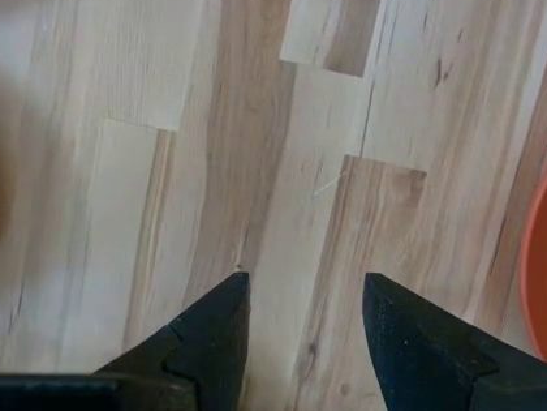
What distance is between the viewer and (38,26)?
0.227m

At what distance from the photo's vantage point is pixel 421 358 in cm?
7.3

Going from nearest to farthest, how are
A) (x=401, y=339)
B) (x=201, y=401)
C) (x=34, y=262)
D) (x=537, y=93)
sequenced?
(x=201, y=401) → (x=401, y=339) → (x=537, y=93) → (x=34, y=262)

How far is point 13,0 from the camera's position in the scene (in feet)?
0.744

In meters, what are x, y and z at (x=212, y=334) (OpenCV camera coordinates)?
(-0.010, 0.022, 0.070)

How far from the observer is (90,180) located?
0.231m

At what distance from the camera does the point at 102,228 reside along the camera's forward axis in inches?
9.17

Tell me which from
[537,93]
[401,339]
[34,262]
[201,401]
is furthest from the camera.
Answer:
[34,262]

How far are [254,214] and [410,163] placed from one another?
0.086 metres

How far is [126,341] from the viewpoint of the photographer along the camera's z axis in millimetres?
237

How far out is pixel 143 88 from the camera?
226 mm

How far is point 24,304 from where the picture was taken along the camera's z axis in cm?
23.9

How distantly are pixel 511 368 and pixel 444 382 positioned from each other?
0.034 feet

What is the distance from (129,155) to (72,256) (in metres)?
0.066

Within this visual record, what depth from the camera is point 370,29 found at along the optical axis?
0.216 meters

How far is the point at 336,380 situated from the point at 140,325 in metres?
0.114

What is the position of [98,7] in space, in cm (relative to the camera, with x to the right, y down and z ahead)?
(-9.2, -10.4, 22.4)

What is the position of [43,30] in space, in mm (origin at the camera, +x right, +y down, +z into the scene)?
(-123, -93, 227)

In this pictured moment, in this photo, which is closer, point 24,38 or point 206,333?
point 206,333

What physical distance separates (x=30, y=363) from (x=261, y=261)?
14.9cm

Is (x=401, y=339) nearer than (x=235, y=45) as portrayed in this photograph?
Yes

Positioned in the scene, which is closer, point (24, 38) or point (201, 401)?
point (201, 401)

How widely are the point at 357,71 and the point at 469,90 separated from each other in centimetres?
5.8
